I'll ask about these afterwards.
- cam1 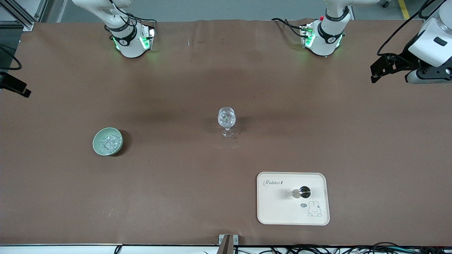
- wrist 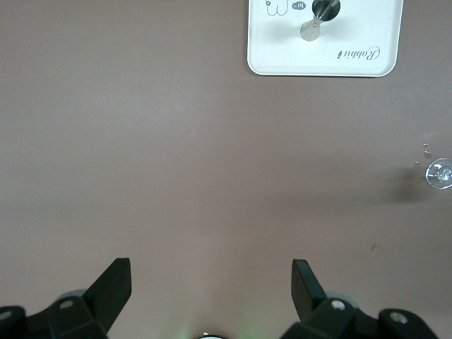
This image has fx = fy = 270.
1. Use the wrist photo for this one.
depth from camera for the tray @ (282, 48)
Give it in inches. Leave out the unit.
22.7
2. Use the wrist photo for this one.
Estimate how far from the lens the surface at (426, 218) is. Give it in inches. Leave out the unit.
24.6
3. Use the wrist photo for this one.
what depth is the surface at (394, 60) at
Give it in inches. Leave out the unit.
22.4
